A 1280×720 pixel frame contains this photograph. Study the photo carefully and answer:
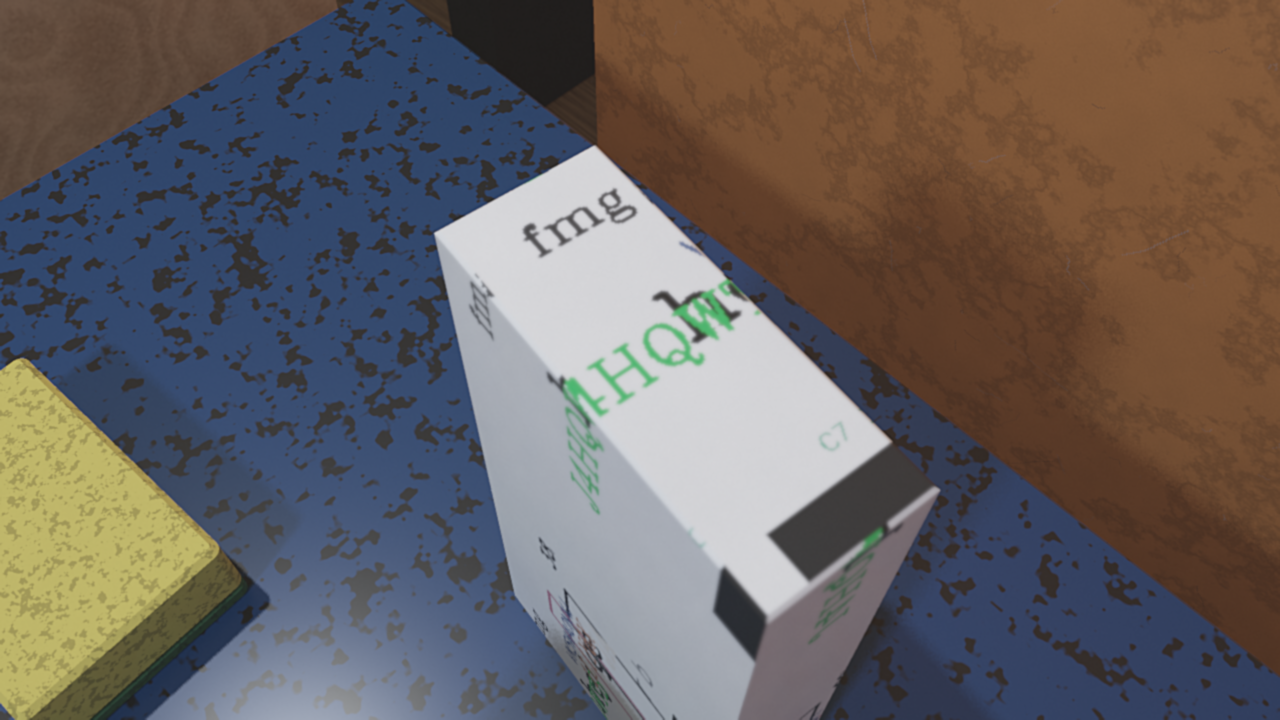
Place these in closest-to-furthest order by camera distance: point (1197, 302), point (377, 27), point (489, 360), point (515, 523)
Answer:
point (489, 360) → point (515, 523) → point (1197, 302) → point (377, 27)

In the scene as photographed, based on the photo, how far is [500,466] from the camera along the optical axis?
272 millimetres

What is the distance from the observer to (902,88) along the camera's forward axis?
524 mm

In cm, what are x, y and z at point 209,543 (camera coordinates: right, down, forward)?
(-12.9, 5.5, 33.6)

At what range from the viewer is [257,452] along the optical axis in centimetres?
39.0

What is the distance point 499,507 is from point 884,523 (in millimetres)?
148

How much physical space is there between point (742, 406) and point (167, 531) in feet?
0.730

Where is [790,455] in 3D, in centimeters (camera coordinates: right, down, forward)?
(2.5, 1.6, 18.4)

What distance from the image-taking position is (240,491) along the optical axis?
38.2 centimetres

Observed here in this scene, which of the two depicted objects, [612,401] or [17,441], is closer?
[612,401]

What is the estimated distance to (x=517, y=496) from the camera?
275 mm

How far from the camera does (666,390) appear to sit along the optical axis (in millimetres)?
190

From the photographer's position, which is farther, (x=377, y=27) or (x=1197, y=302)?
(x=377, y=27)

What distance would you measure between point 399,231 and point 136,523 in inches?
6.13

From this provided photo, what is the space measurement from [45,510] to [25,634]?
0.128ft

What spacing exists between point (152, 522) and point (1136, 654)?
307 mm

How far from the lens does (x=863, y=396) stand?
15.97 inches

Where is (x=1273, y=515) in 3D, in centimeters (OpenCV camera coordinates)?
(28.9, 7.1, 51.4)

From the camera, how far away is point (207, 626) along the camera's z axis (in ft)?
1.164

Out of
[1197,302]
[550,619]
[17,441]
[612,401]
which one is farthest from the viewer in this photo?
[1197,302]

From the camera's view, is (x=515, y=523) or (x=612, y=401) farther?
(x=515, y=523)

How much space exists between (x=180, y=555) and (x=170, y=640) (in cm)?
3.0

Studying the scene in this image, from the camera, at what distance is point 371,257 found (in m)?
0.437
